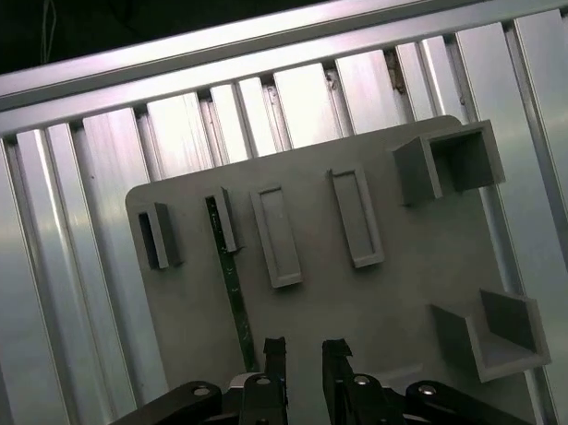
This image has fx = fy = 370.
depth of point 83,156
I need it in millimetres.
=> ~222 mm
If I'm looking through this camera, how far away is point 552,171 (millimetres)?
=> ~231 mm
What's the distance from my viewpoint to point 204,173 (millimetres)?
=> ~214 mm
